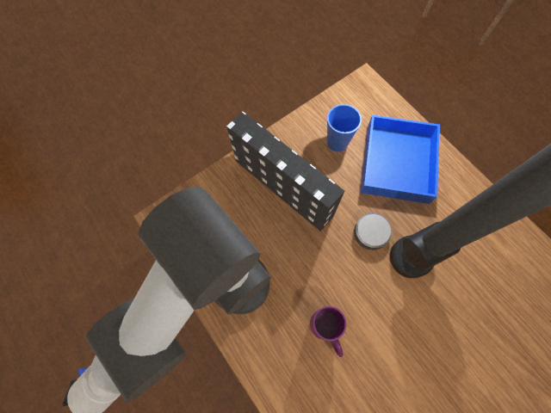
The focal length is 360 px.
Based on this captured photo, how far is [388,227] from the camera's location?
843 mm

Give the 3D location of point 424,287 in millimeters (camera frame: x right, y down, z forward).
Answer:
(347, 189, 830)

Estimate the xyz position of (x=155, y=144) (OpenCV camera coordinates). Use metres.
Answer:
(-0.661, -0.344, 1.967)

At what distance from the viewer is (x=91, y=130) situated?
200.4cm

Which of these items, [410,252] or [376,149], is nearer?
[410,252]

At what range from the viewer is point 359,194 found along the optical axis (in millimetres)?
910

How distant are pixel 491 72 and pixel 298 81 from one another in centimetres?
112.2

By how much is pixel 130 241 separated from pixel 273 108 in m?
1.05

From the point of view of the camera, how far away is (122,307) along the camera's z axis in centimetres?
53.4

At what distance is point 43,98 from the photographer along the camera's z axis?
2.08 meters

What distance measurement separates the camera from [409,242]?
72.1 centimetres

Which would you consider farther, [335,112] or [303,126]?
[303,126]

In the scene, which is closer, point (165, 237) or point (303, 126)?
point (165, 237)

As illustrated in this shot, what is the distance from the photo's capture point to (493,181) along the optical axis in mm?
1852

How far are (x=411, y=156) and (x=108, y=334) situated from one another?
79.9cm

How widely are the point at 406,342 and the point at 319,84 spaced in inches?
64.24

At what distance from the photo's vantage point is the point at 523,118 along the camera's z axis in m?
1.97
